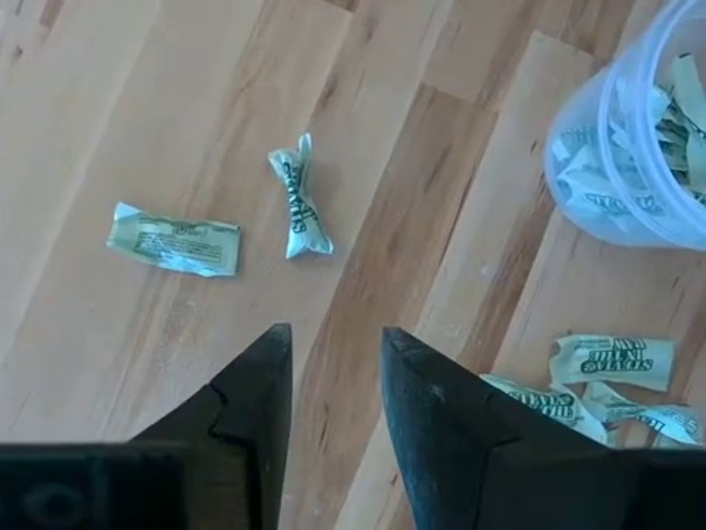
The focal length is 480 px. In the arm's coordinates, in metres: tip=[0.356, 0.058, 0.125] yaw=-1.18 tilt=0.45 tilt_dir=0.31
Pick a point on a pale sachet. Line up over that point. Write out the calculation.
Pale sachet: at (597, 358)
Spot straight below the gripper: (311, 335)
Error right in the picture ≈ 0.144 m
Error up in the picture ≈ -0.013 m
Picture right, in the arm's axes = (cos(yaw), sin(yaw)) = (cos(-1.18), sin(-1.18)) = (0.381, -0.925)
Picture up, in the arm's axes = (-sin(yaw), cos(yaw)) = (0.925, 0.381)
Move = error right × picture right + error up × picture up = 0.144 × (0.381, -0.925) + (-0.013) × (0.925, 0.381) = (0.043, -0.138) m
New position = tip + move = (0.356, 0.058) + (0.043, -0.138) = (0.399, -0.080) m
Distance to move = √(0.043² + (-0.138)²) = 0.145 m
Lined up before moving (within 0.02 m)? 0.145 ≥ 0.02, so no
